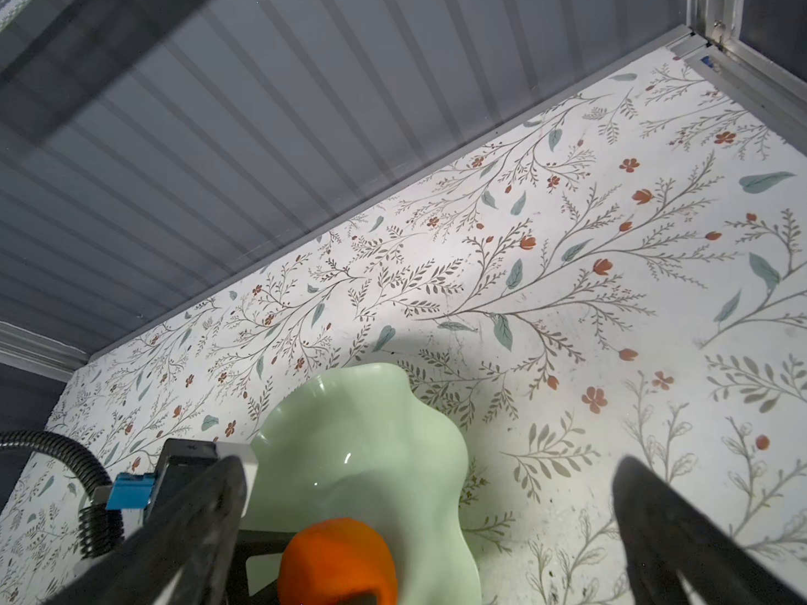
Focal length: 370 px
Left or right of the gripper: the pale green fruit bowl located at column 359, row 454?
left

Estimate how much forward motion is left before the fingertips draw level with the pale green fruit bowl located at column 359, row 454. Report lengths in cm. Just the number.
15.9

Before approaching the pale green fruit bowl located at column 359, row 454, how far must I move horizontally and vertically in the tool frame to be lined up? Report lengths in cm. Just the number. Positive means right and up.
(-6.0, -19.6)

